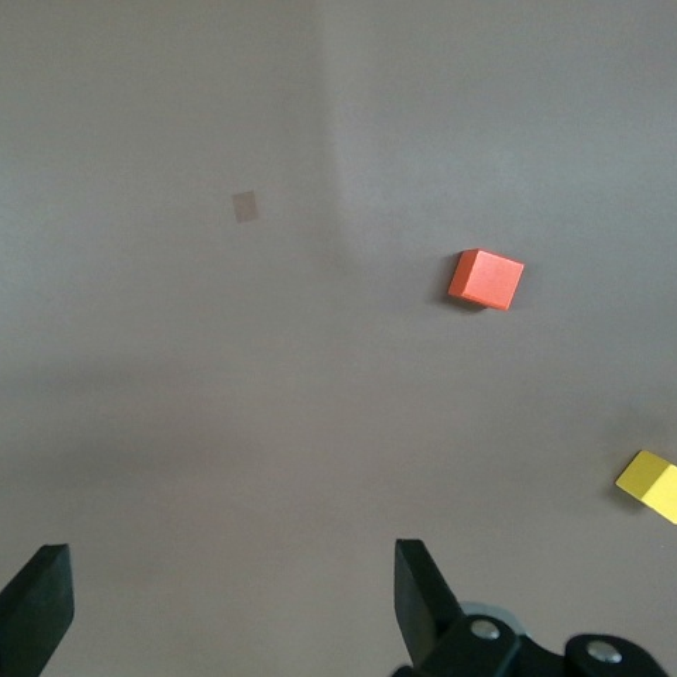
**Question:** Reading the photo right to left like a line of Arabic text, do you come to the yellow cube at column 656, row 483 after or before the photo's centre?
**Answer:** before

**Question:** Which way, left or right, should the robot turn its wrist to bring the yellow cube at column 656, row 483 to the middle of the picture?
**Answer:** right

